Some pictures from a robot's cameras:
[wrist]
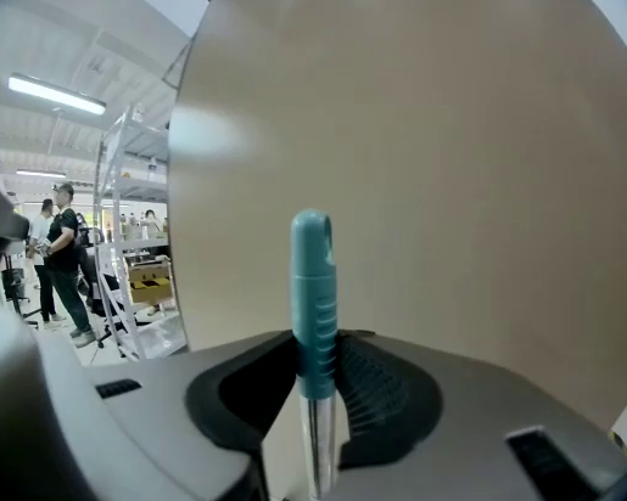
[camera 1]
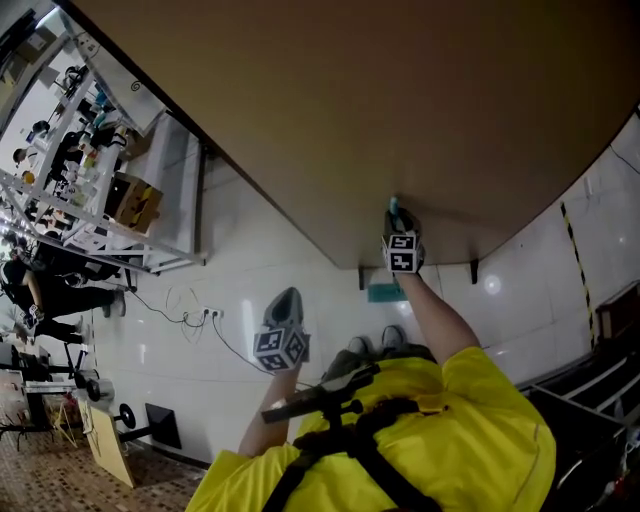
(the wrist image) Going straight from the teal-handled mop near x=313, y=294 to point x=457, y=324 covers 14 cm.
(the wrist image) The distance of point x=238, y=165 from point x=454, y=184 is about 23 cm.
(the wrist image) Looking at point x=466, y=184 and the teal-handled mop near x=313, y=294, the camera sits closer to the teal-handled mop near x=313, y=294.
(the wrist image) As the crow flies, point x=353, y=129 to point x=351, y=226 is 9 cm.
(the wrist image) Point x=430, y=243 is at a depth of 14 cm.
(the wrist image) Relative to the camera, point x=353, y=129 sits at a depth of 15 cm.
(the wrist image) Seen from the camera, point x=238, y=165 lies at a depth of 20 cm.
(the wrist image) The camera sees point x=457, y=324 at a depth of 13 cm.
